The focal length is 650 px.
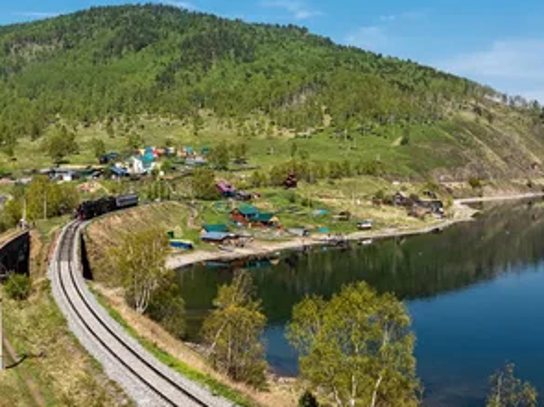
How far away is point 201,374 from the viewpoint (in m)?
46.2

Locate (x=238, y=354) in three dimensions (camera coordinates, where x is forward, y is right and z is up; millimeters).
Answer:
(59451, -2976, -13552)

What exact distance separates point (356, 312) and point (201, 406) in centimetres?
1219

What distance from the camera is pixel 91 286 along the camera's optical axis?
3111 inches

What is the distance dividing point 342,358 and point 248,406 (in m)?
8.66

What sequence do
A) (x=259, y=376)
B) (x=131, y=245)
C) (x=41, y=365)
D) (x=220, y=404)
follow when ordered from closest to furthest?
(x=220, y=404)
(x=41, y=365)
(x=259, y=376)
(x=131, y=245)

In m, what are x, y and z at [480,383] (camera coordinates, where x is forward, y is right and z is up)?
(74.22, 23.40, -20.24)

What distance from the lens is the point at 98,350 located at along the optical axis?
2048 inches

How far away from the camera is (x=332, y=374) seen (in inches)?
1807

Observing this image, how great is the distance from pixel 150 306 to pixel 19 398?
35.6m

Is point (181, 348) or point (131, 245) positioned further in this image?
point (131, 245)

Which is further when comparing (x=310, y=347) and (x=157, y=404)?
(x=310, y=347)

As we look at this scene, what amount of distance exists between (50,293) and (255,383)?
87.9 feet

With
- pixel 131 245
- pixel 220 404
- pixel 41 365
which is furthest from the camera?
pixel 131 245

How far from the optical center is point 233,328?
58261mm

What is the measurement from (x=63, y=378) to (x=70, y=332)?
1075 cm

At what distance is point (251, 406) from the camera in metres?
40.0

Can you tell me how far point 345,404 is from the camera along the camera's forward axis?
48.6 m

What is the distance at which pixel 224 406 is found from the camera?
39.8 meters

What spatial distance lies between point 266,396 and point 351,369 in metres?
6.22

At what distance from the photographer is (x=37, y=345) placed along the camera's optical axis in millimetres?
55509

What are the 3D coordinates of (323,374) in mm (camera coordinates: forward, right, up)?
(45988, 3594, -11885)

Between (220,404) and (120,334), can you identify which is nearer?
(220,404)
